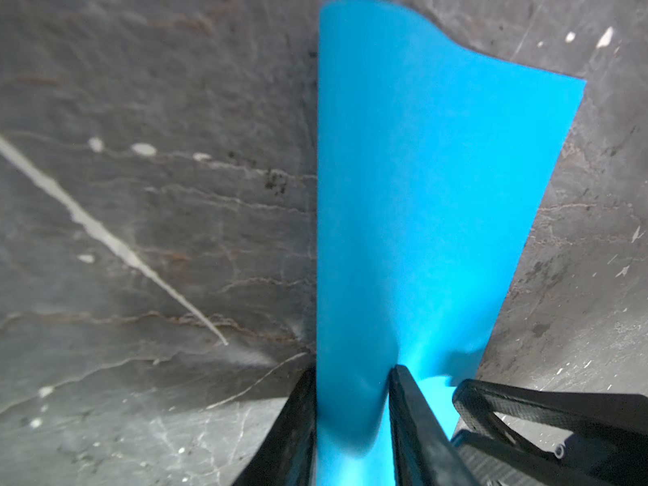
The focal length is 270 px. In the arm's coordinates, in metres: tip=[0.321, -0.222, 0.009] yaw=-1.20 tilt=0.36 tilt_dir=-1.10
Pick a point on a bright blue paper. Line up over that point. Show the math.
Bright blue paper: pixel (461, 191)
Spot straight below the gripper: (351, 388)
Error right in the picture ≈ 0.037 m
Error up in the picture ≈ 0.061 m
Picture right, in the arm's axes = (cos(yaw), sin(yaw)) = (cos(-1.20), sin(-1.20)) = (0.362, -0.932)
Picture up, in the arm's axes = (-sin(yaw), cos(yaw)) = (0.932, 0.362)
Move = error right × picture right + error up × picture up = 0.037 × (0.362, -0.932) + 0.061 × (0.932, 0.362) = (0.070, -0.012) m
New position = tip + move = (0.321, -0.222) + (0.070, -0.012) = (0.391, -0.234) m
Length of the move = √(0.070² + (-0.012)²) = 0.071 m
Lined up before the move (within 0.02 m)? 0.071 ≥ 0.02, so no
